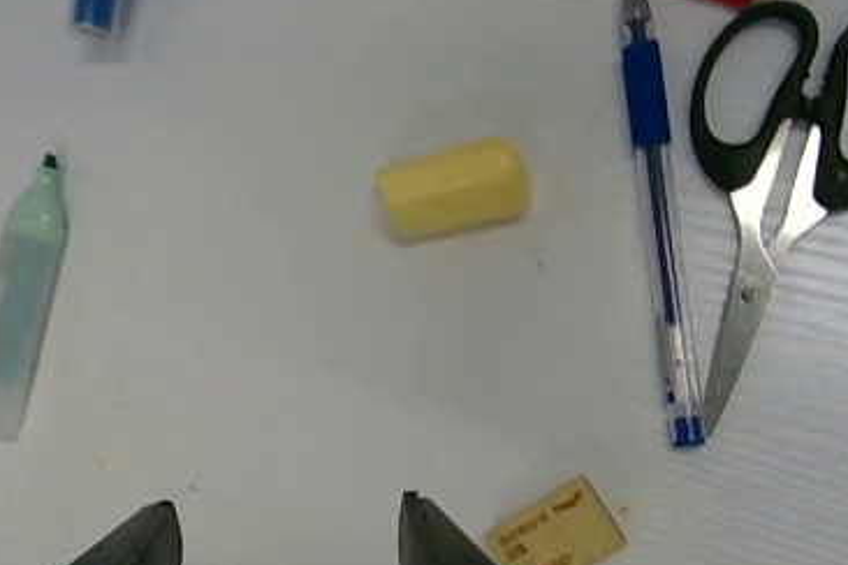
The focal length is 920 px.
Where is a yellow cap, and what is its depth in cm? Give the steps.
Position in the image: (471, 186)
Opposite edges: (388, 207), (528, 172)
Apparent size = √((528 - 388)² + (207 - 172)²) = 144 px
True size ≈ 4.0 cm
Distance = focal length × true size / apparent size = 920 × 4.0 / 144 = 25.6 cm
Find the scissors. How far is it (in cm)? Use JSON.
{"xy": [832, 181], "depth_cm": 23.4}
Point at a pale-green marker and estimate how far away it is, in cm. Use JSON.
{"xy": [33, 235], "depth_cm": 32.4}
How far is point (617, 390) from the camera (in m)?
0.26
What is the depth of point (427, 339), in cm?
27.9
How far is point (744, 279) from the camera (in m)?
0.24
